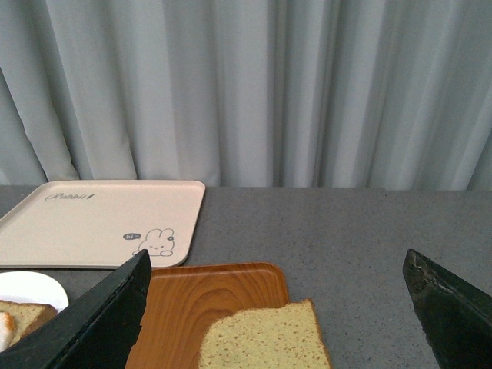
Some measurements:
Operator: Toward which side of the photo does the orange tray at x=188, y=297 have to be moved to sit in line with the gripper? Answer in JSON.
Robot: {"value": "right"}
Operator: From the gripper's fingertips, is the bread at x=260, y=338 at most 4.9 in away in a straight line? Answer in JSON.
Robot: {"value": false}
